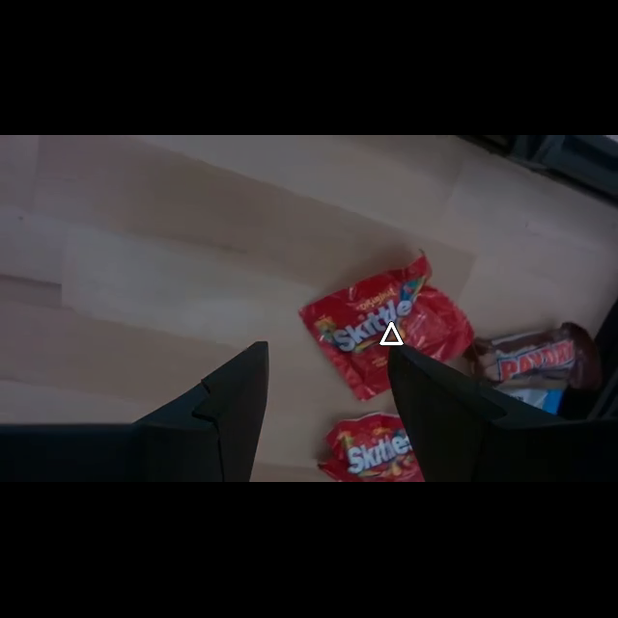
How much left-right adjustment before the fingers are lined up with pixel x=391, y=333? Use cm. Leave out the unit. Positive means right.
3.5
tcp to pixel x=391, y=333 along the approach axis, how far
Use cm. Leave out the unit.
6.1
